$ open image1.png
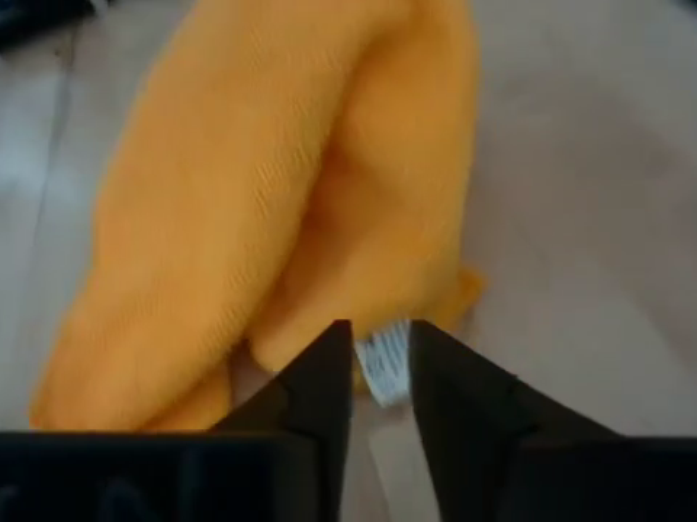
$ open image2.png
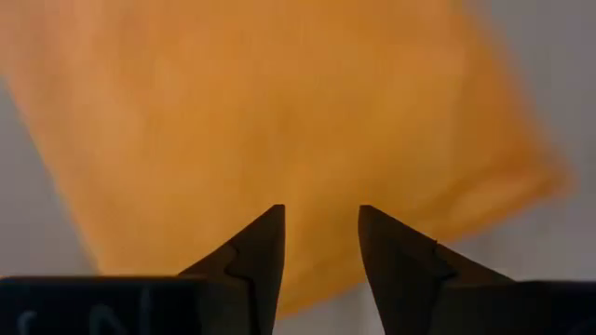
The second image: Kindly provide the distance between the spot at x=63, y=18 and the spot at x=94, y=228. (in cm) roughly 10.3 centimeters
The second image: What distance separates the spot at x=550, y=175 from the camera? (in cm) roughly 11.9 centimeters
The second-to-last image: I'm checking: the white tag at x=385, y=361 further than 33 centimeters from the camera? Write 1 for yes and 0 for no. 0
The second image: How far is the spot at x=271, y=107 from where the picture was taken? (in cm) roughly 13.2 centimeters
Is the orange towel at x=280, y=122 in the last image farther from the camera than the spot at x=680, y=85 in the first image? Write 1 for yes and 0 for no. 0
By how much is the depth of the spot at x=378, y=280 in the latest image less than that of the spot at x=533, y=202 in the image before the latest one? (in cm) 8.2 centimeters
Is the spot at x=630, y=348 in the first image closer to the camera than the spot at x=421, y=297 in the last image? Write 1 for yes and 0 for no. 0
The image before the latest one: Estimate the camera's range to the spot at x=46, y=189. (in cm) roughly 26.3 centimeters
